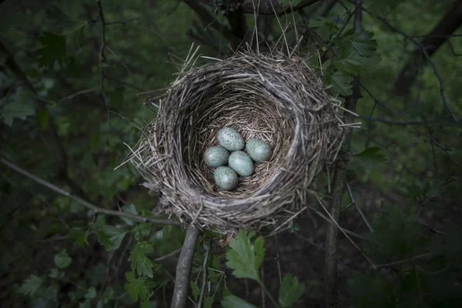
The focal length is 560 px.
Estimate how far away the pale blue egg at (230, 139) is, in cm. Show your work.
Edges: (216, 139), (243, 139)
Real size ≈ 2.7 cm
Size in the image = 243 - 216 = 27 px
Depth = focal length * real size / size in the image = 560 * 2.7 / 27 = 56.0 cm
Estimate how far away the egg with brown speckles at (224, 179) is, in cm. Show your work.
Edges: (213, 178), (238, 178)
Real size ≈ 2.4 cm
Size in the image = 238 - 213 = 25 px
Depth = focal length * real size / size in the image = 560 * 2.4 / 25 = 53.8 cm
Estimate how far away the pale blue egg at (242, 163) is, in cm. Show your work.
Edges: (228, 164), (254, 164)
Real size ≈ 2.6 cm
Size in the image = 254 - 228 = 26 px
Depth = focal length * real size / size in the image = 560 * 2.6 / 26 = 56.0 cm
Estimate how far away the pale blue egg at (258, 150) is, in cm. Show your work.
Edges: (245, 149), (271, 149)
Real size ≈ 2.6 cm
Size in the image = 271 - 245 = 26 px
Depth = focal length * real size / size in the image = 560 * 2.6 / 26 = 56.0 cm
